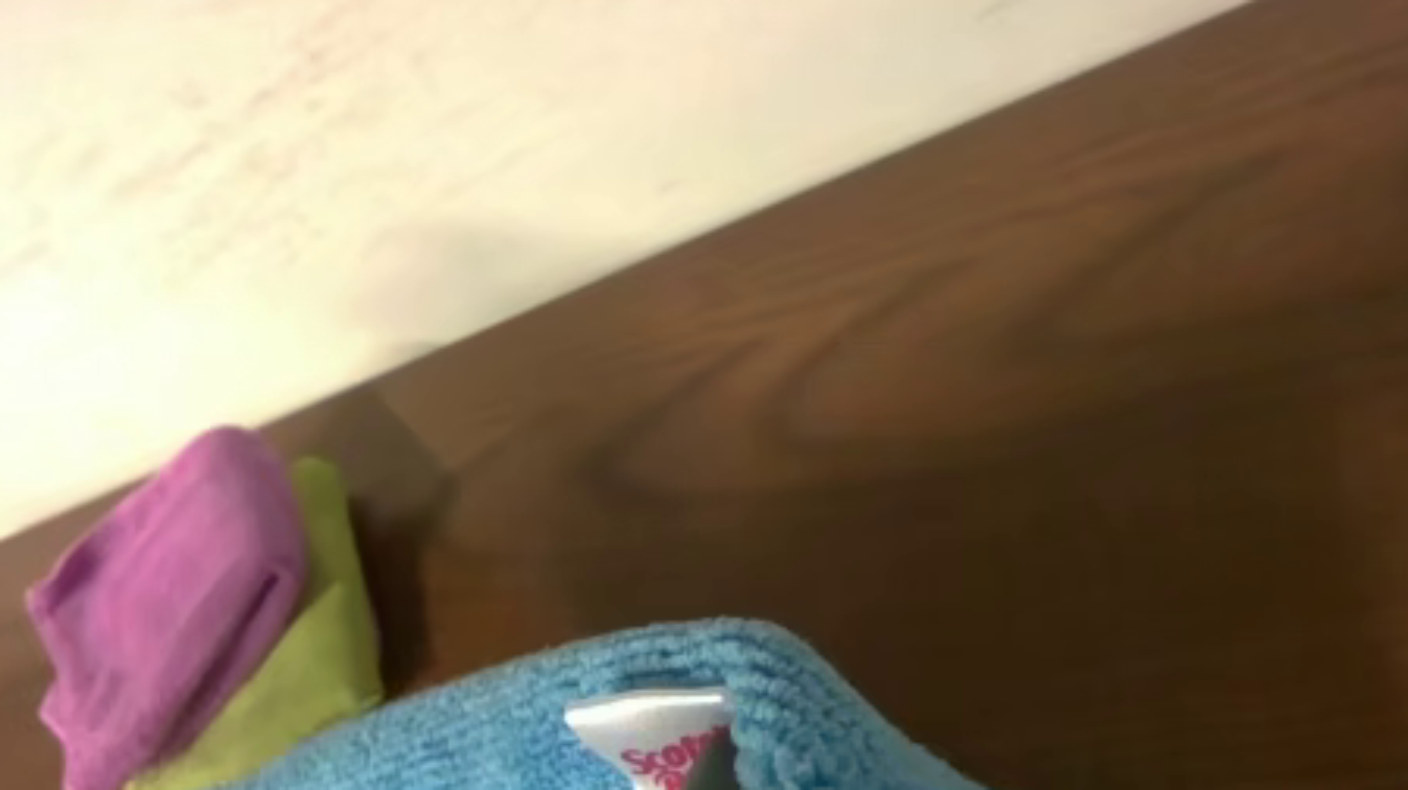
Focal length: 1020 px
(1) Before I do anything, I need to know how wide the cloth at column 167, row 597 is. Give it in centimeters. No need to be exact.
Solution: 16 cm
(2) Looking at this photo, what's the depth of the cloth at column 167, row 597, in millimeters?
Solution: 453 mm
